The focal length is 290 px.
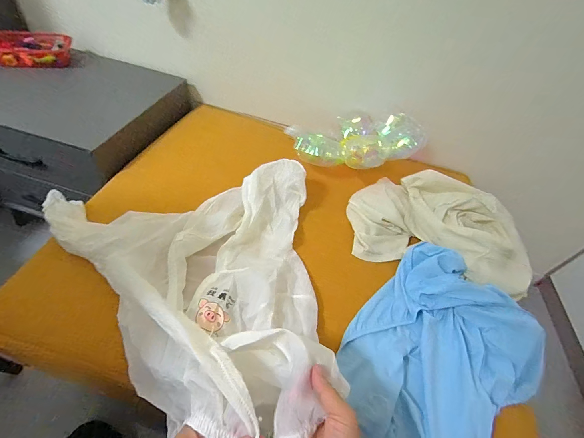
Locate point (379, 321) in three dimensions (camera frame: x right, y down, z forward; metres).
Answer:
(0.144, 0.169, 0.485)

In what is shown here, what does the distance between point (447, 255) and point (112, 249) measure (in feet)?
1.828

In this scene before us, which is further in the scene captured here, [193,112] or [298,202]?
[193,112]

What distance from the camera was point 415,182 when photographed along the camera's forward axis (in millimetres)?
636

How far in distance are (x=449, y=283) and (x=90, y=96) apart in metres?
1.092

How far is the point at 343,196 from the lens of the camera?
0.674 m

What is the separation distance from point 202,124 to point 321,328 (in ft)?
2.081

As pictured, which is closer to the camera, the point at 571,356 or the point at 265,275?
the point at 265,275

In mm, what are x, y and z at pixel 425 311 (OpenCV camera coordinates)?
(227, 157, 499)

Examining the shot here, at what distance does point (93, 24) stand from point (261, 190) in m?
0.944

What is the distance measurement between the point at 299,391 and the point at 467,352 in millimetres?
320

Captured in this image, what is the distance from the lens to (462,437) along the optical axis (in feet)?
1.273

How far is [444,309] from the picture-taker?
0.501 metres

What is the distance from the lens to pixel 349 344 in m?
0.453

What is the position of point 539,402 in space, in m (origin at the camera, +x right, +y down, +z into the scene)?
(0.857, 0.636, 1.016)

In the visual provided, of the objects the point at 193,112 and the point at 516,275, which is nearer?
the point at 516,275

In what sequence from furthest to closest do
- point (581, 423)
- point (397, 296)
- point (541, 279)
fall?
point (541, 279), point (581, 423), point (397, 296)

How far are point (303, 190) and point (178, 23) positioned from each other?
591 mm

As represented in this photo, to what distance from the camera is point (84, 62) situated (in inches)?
33.09

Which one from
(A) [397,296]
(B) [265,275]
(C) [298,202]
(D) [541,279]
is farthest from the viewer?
(D) [541,279]

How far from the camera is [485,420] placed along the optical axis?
1.304 ft

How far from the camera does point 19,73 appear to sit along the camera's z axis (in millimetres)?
766

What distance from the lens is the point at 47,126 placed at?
0.869 meters
